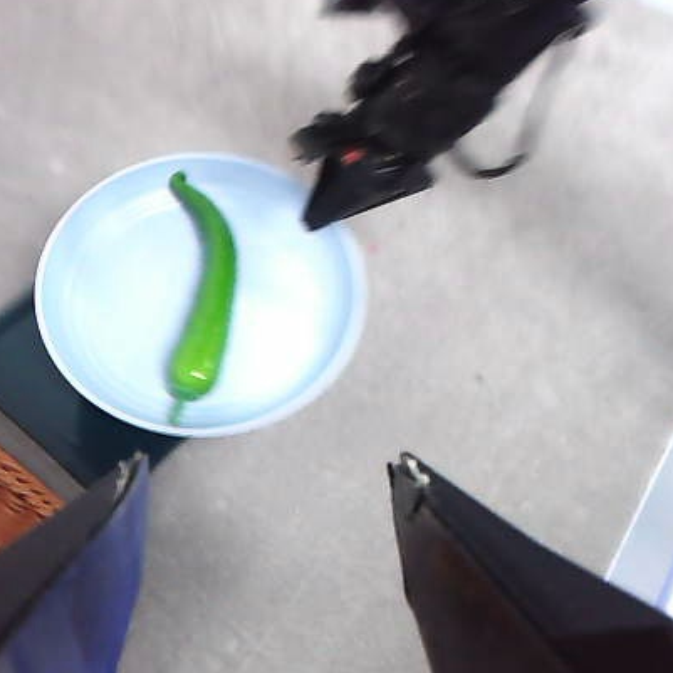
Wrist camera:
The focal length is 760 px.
<question>I'd like to know the width of the plate near x=294, y=309.</question>
<answer>183 millimeters</answer>
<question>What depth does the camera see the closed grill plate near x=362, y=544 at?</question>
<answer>Not found</answer>
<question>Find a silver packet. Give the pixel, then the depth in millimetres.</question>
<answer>Silver packet not visible</answer>
<question>Locate the pepper with one point.</question>
<answer>x=208, y=284</answer>
